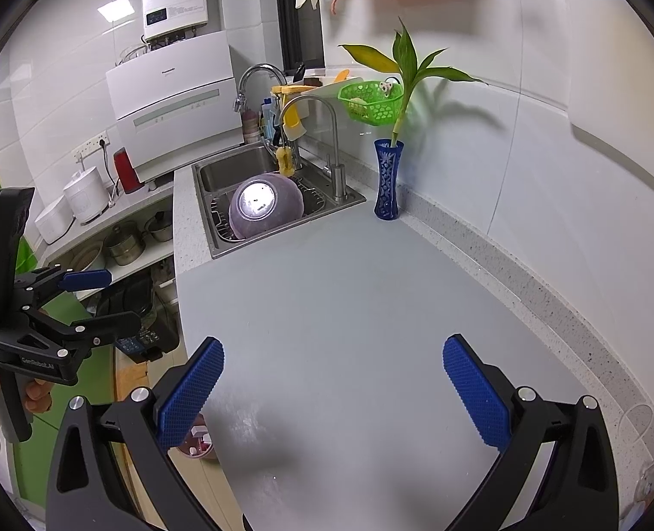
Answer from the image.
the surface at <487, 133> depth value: 33 centimeters.
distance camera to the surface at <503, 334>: 35 centimeters.
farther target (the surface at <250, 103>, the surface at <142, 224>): The surface at <142, 224>.
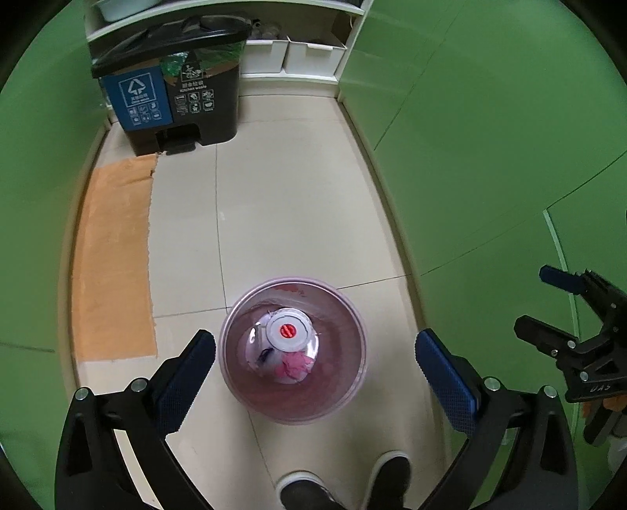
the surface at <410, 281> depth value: 63 centimeters.
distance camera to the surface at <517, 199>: 27 centimeters.
